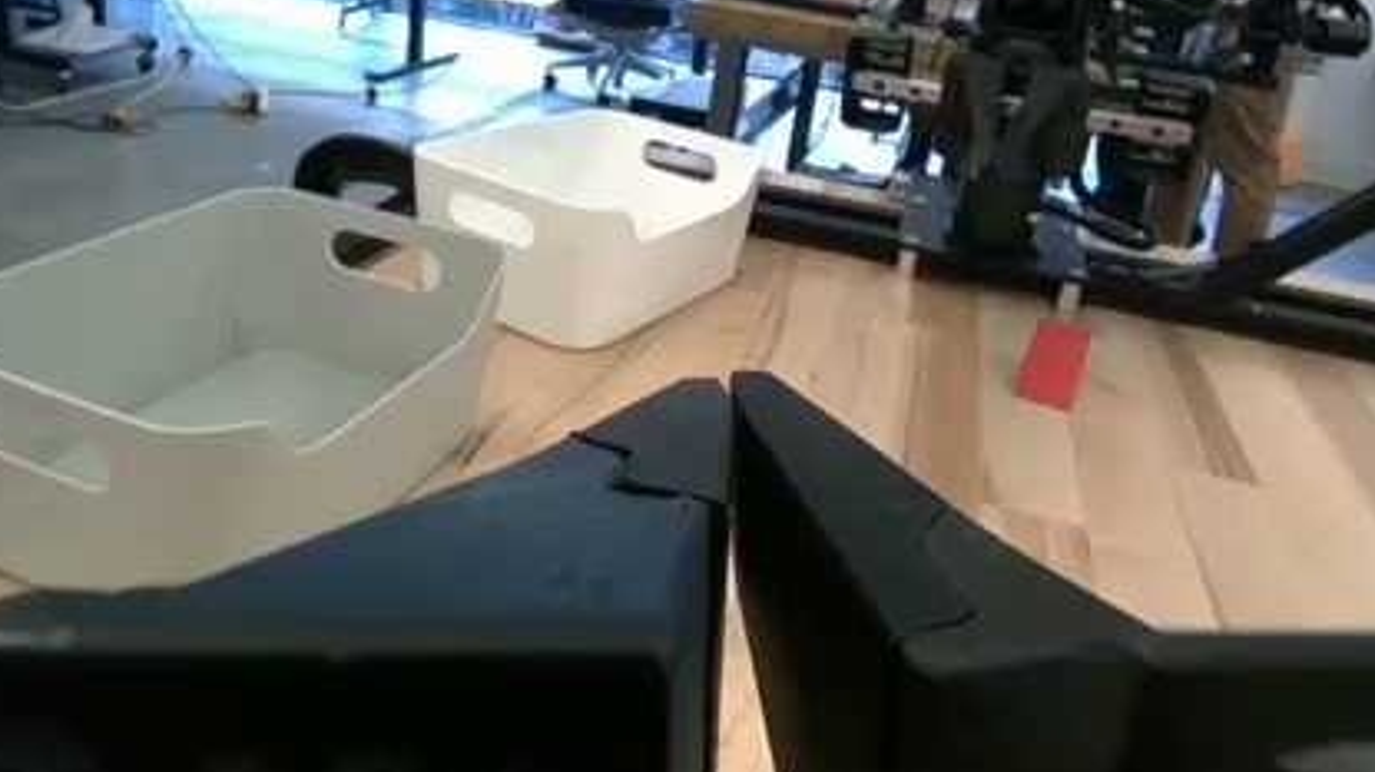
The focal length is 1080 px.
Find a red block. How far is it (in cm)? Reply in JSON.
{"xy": [1051, 376], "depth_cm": 57.5}
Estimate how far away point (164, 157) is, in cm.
325.6
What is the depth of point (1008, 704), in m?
0.04
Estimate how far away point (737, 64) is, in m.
2.04
